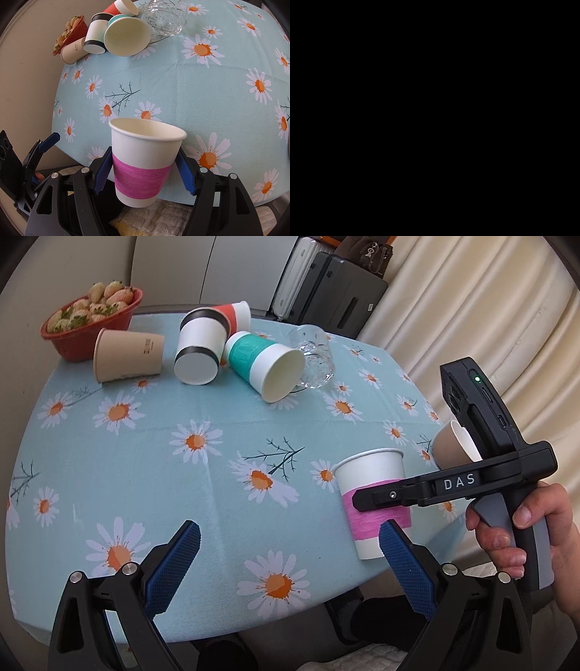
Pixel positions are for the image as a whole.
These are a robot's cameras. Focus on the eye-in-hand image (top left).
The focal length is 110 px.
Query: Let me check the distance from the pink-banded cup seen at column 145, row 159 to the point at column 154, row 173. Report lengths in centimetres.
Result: 1.7 centimetres
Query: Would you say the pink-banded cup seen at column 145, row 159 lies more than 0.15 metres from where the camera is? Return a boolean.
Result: false
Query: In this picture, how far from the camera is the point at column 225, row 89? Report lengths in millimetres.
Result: 111 millimetres
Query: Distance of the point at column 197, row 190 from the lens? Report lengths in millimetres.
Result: 61 millimetres
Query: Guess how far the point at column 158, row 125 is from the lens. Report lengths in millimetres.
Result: 136 millimetres
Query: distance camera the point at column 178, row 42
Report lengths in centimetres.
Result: 14.1 centimetres
